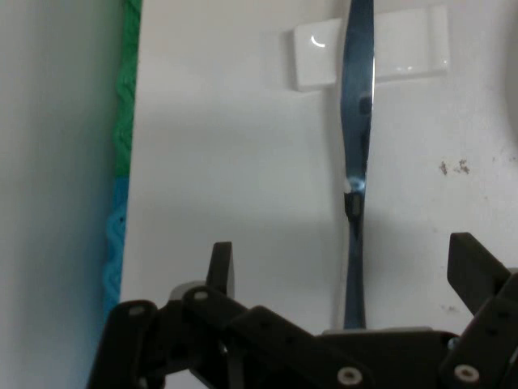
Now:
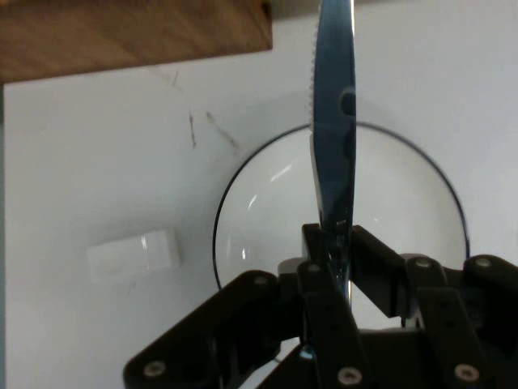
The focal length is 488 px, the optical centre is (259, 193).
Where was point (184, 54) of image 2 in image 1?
out of view
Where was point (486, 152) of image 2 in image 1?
out of view
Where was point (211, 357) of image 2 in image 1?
on the gripper
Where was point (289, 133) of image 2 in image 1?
out of view
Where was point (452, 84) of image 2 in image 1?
out of view
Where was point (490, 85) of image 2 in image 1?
out of view
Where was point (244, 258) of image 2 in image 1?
out of view
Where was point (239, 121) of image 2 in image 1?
out of view
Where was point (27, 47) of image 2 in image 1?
out of view
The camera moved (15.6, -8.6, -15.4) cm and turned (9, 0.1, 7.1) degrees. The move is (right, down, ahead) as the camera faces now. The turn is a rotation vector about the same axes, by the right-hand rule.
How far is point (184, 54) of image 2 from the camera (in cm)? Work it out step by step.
In image 1: out of view, so can't triangulate
Depth by eye ≈ 41.2 cm
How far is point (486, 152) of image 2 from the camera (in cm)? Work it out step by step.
In image 1: out of view, so can't triangulate
Depth by eye ≈ 37.9 cm
